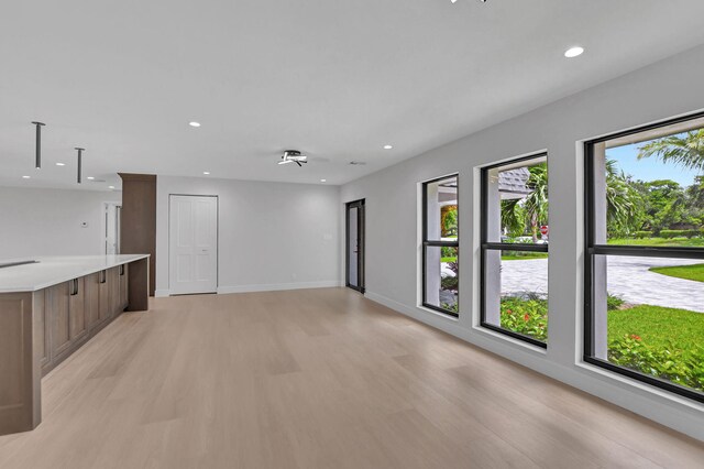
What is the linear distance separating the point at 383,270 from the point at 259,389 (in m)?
3.62

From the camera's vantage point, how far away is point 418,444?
1.99m

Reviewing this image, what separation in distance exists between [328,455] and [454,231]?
3.21 meters

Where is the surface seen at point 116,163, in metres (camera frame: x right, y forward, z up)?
(-4.02, 5.51, 1.21)

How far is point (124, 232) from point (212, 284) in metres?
1.98

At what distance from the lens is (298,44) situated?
2.10 m

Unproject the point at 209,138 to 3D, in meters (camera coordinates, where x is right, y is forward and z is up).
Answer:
(-1.80, 4.08, 1.22)

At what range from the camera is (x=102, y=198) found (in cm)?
885

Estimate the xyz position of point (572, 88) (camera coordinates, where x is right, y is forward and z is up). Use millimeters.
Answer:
(1833, 2686, 1211)

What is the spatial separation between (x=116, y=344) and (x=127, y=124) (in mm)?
2509

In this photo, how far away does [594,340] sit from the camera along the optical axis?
274 centimetres

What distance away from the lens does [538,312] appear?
3.34 metres

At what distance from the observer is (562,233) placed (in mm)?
2869

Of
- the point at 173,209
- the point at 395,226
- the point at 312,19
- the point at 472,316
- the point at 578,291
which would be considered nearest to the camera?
the point at 312,19

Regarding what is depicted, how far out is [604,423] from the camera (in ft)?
7.26

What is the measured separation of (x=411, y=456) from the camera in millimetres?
1881

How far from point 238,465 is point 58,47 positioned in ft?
9.34

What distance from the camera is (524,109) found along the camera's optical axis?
3135mm

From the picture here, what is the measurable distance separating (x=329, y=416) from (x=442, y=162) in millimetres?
3412

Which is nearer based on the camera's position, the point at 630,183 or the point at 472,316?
the point at 630,183

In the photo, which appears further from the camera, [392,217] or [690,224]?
[392,217]

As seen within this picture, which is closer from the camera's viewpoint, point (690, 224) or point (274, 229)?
point (690, 224)

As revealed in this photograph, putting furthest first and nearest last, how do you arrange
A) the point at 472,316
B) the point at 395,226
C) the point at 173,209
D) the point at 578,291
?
1. the point at 173,209
2. the point at 395,226
3. the point at 472,316
4. the point at 578,291
